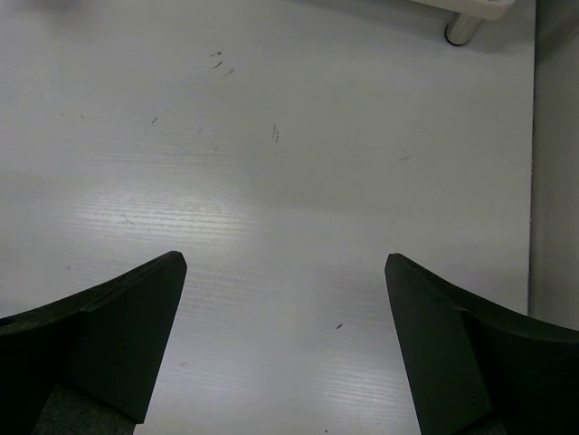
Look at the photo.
the silver shelf leg axial distance ahead of gripper (mm): 239
the silver shelf leg left/right of gripper: right
